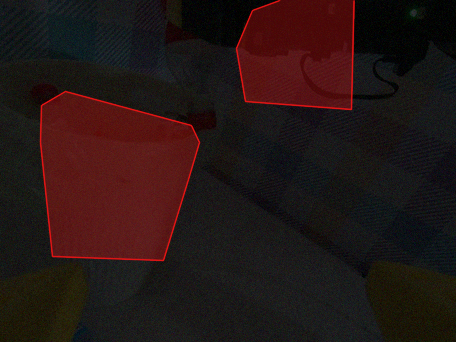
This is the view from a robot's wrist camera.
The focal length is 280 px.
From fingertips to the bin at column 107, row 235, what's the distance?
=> 278 millimeters.
